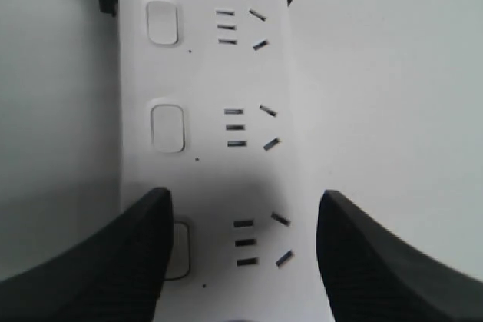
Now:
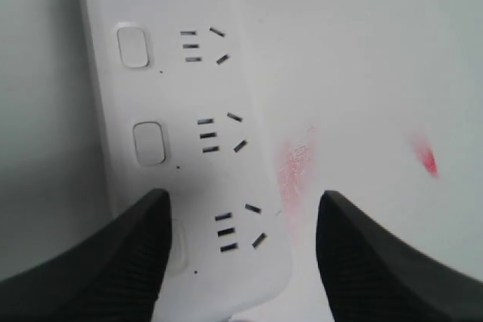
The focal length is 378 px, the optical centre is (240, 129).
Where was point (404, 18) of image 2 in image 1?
out of view
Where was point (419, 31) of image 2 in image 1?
out of view
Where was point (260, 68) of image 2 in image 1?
hidden
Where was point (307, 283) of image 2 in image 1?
out of view
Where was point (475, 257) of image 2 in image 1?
out of view
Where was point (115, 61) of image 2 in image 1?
hidden
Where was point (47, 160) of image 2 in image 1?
out of view
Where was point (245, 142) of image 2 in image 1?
moved
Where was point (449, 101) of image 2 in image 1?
out of view
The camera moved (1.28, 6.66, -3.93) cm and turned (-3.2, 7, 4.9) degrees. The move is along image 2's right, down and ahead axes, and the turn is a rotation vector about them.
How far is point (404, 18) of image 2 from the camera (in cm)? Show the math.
Same point in image 1: out of view, so can't triangulate
Estimated depth ≈ 28.7 cm
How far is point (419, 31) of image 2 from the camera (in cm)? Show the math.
Same point in image 1: out of view, so can't triangulate
Estimated depth ≈ 29.2 cm
